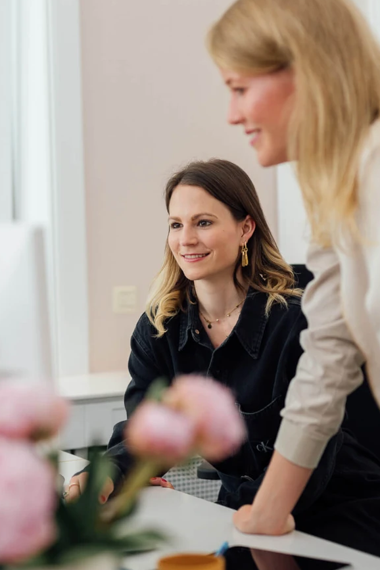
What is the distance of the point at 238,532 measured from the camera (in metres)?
1.42

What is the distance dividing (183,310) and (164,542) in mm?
1397

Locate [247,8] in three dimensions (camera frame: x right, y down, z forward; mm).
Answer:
(70, -337, 1195)

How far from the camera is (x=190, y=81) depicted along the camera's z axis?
3.34m

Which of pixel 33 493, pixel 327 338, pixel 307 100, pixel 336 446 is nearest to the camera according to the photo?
pixel 33 493

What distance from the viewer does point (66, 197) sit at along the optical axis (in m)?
3.10

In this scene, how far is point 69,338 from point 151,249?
1.33 feet

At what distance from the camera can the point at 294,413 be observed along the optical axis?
1.36 metres

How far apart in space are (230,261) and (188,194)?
18 cm

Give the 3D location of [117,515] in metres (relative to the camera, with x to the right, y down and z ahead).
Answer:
(-0.05, 0.16, 0.66)

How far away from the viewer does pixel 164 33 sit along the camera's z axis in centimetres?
329

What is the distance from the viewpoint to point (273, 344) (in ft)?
6.25

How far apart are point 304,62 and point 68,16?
2106 mm

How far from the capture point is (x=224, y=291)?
6.79ft

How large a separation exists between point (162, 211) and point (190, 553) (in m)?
2.17

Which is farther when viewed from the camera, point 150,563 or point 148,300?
point 148,300

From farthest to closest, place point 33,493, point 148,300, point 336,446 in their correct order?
point 148,300 > point 336,446 > point 33,493

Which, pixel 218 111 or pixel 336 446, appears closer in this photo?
pixel 336 446

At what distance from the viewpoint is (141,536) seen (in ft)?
2.07

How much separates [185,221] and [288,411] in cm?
82

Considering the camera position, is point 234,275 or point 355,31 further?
point 234,275

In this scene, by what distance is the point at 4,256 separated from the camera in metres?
0.97

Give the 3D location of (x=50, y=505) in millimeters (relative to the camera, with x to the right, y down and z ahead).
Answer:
(-83, 131, 578)
